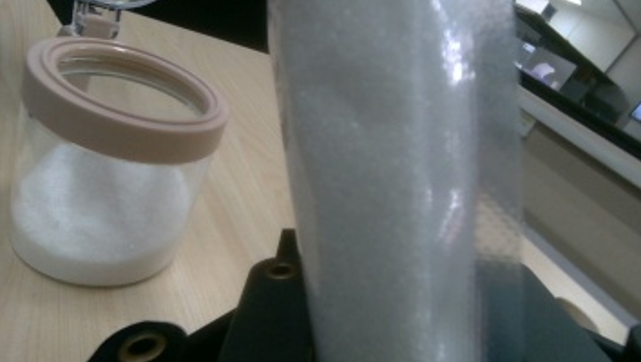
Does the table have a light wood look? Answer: Yes, its surface looks like pale wood.
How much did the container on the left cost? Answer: The photo gives no way to tell what it cost.
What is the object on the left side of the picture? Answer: A clear jar with a pinkish rim
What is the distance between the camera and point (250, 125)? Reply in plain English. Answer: The distance between the lens and point (250, 125) is 15.5 inches.
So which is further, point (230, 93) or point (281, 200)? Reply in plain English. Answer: Between point (281, 200) and point (230, 93), the one that lies farther from the camera is point (230, 93).
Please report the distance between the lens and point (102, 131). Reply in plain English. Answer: Seen from the camera, point (102, 131) lies at a depth of 5.5 inches.
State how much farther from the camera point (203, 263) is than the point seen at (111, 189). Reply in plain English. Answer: Relative to the camera, point (203, 263) is deeper than the point seen at (111, 189) by 2.6 inches.
